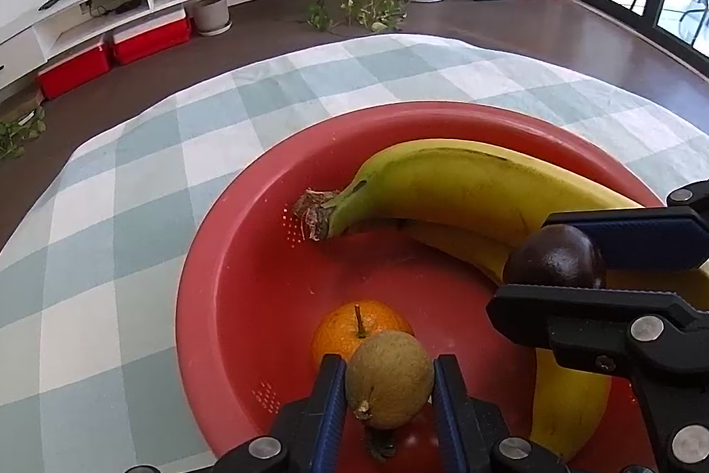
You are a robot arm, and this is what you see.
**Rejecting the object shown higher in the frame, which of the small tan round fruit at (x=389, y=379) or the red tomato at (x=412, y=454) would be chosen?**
The red tomato

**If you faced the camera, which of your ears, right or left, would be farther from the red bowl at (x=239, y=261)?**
Left

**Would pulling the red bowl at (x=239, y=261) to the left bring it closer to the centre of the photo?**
No

